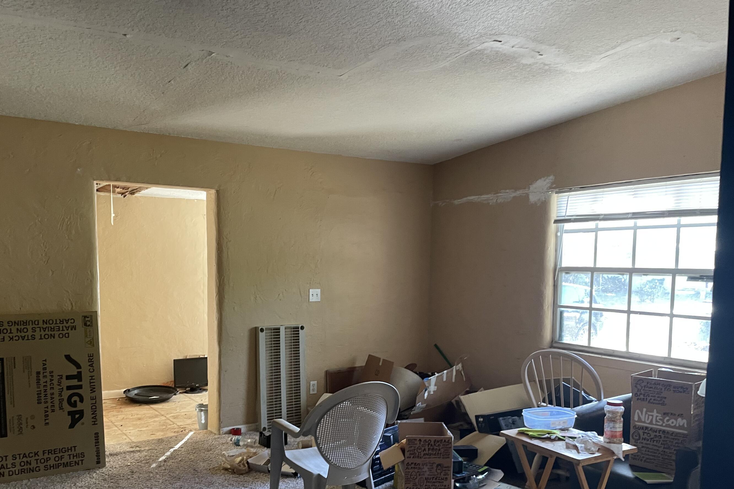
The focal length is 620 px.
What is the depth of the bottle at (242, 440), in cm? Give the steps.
Endpoints: (230, 439), (258, 439)
Actual span ≈ 21.9 cm
Span in the image = 258 − 230 = 28 px
Distance from the camera = focal length × actual span ÷ span in the image = 620 × 21.9 ÷ 28 = 484.9 cm
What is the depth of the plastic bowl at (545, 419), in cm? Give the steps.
Endpoints: (522, 415), (575, 415)
Actual span ≈ 27.4 cm
Span in the image = 575 − 522 = 53 px
Distance from the camera = focal length × actual span ÷ span in the image = 620 × 27.4 ÷ 53 = 320.5 cm
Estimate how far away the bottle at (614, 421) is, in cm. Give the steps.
Endpoints: (614, 400), (612, 443)
Actual span ≈ 20.4 cm
Span in the image = √((614 − 612)² + (443 − 400)²) = 43 px
Distance from the camera = focal length × actual span ÷ span in the image = 620 × 20.4 ÷ 43 = 294.1 cm
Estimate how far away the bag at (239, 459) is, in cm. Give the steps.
Endpoints: (222, 453), (257, 453)
Actual span ≈ 25.3 cm
Span in the image = 257 − 222 = 35 px
Distance from the camera = focal length × actual span ÷ span in the image = 620 × 25.3 ÷ 35 = 448.2 cm
